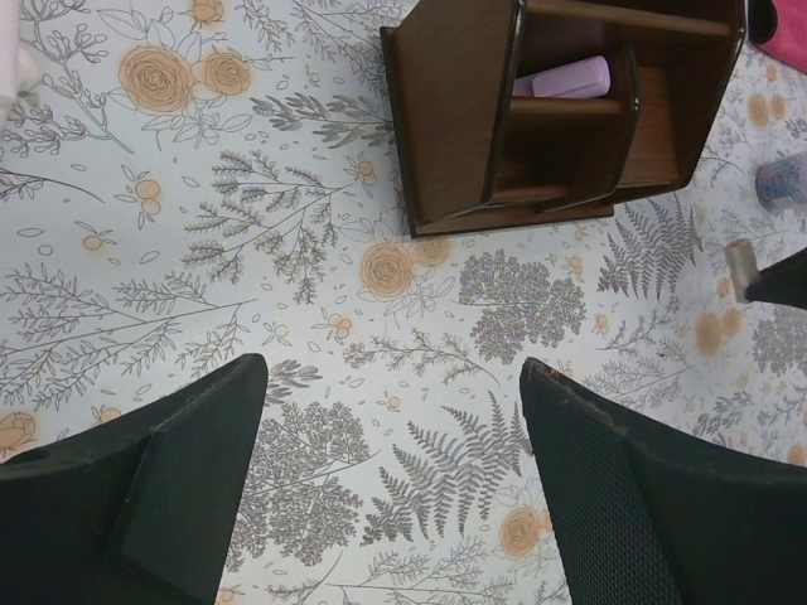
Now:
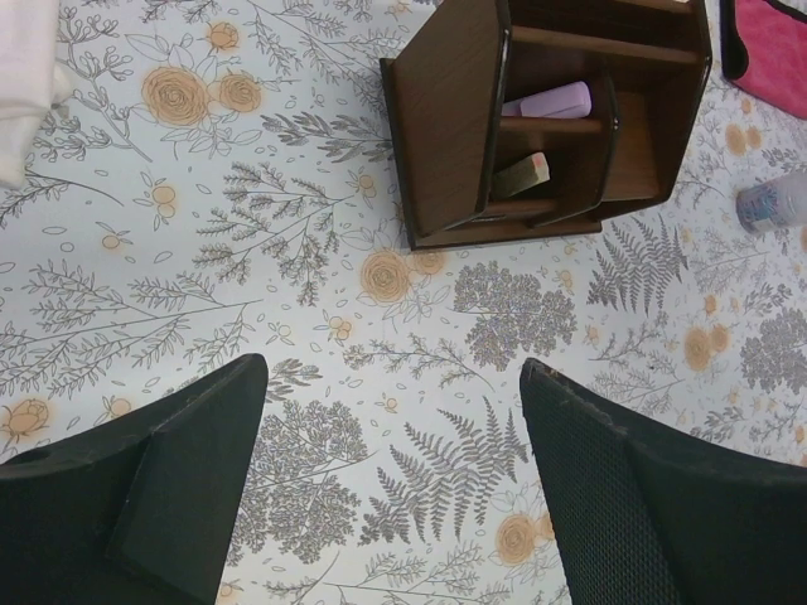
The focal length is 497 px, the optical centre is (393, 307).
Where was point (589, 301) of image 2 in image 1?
[599, 289]
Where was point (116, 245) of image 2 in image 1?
[98, 246]
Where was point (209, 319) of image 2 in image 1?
[202, 322]
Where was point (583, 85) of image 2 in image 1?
[602, 60]
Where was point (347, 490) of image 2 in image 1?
[349, 492]
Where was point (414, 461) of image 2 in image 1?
[417, 460]
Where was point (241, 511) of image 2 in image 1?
[240, 516]
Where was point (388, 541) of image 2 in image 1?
[391, 540]
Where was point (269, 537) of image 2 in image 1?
[269, 542]
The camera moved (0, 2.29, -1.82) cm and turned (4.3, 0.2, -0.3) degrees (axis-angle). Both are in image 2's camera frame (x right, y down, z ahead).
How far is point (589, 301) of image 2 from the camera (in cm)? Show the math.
Match in image 1: (599, 289)
Lens distortion: small
With the camera's turn undone = (599, 289) rotated by (-4.3, -0.2, 0.3) degrees = (597, 327)
Disparity in y = 327 - 301 = 26 px
Pixels from centre = 327 - 307 = 20 px
Depth = (focal length * move down - pixels from centre * move ahead) / disparity = (497 * 2.29 - 20 * (-1.82)) / 26 = (1138.13 - (-36.4)) / 26 = 1174.53 / 26 = 45.2 cm
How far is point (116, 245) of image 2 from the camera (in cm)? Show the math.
Match in image 1: (98, 246)
Lens distortion: small
With the camera's turn undone = (98, 246) rotated by (-4.3, -0.2, 0.3) degrees = (98, 282)
Disparity in y = 282 - 245 = 37 px
Pixels from centre = 282 - 307 = -25 px
Depth = (focal length * move down - pixels from centre * move ahead) / disparity = (497 * 2.29 - (-25) * (-1.82)) / 37 = (1138.13 - 45.5) / 37 = 1092.63 / 37 = 29.5 cm
